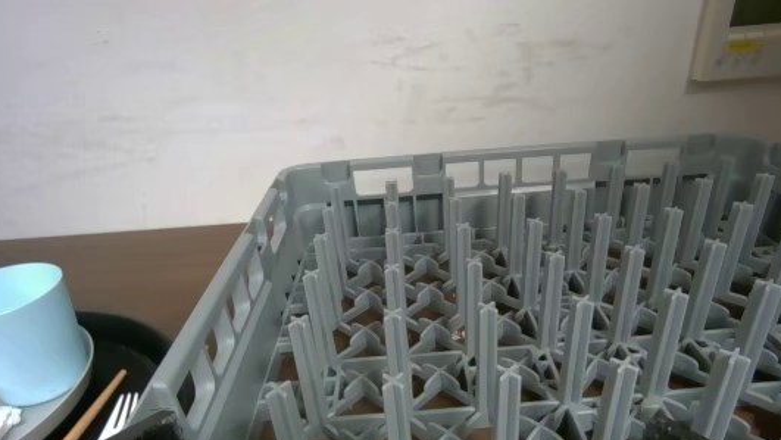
- Would swinging the camera left bring the blue cup closer to the middle of the image?
- yes
- If you push the blue cup sideways from its right side, as seen from the camera, does it move toward the gripper or away from the gripper?
- away from the gripper
- If the pale round plate located at x=43, y=417 were dragged vertically to the bottom of the photo, would the bottom-right quarter contain it?
- no
